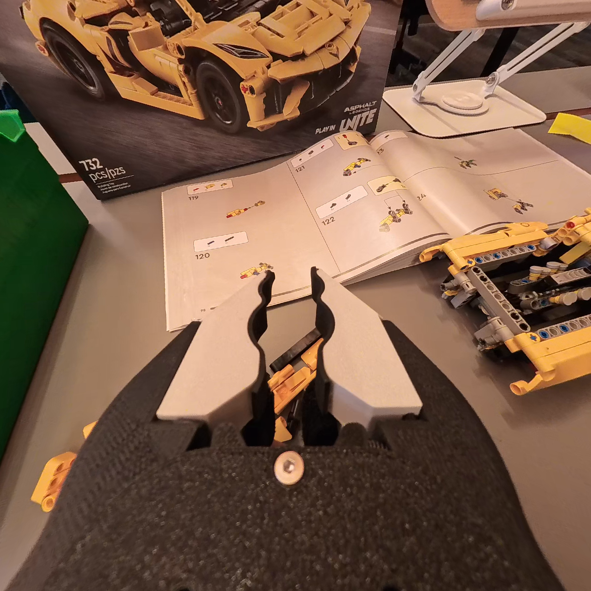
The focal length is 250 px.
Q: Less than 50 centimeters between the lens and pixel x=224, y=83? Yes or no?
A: yes
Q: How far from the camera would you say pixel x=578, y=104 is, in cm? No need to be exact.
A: 42 centimeters
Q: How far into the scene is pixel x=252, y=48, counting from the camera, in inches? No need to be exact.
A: 10 inches
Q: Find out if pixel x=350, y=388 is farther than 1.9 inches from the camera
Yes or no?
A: yes
